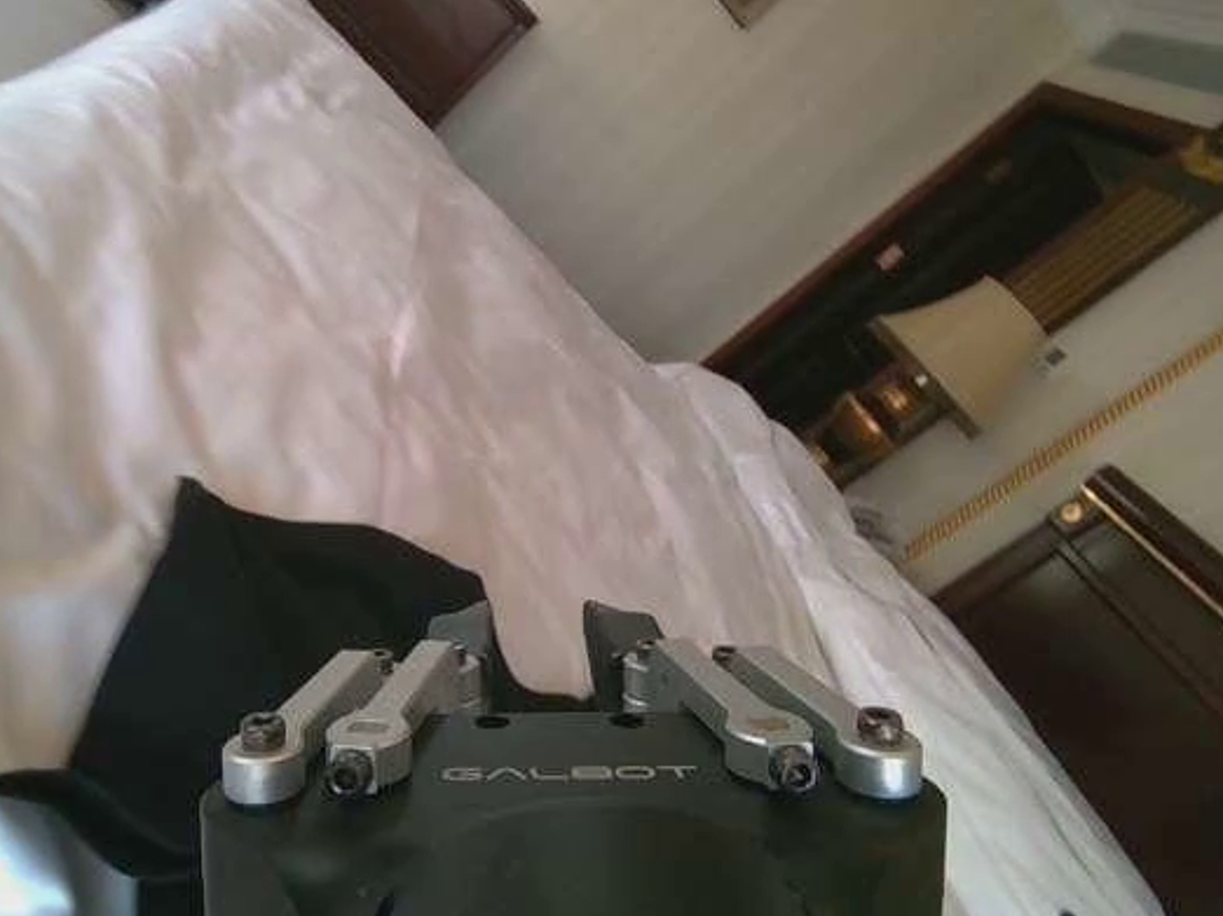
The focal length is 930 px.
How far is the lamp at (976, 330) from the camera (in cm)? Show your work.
Real size ~ 31.8 cm
Opposite edges: (927, 376), (1013, 296)
Apparent size = sqrt((1013 - 927)**2 + (376 - 296)**2) = 117 px
Distance = focal length * real size / apparent size = 930 * 31.8 / 117 = 252.8 cm
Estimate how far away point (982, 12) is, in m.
3.309
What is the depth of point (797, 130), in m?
3.478
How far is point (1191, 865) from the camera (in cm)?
162.6
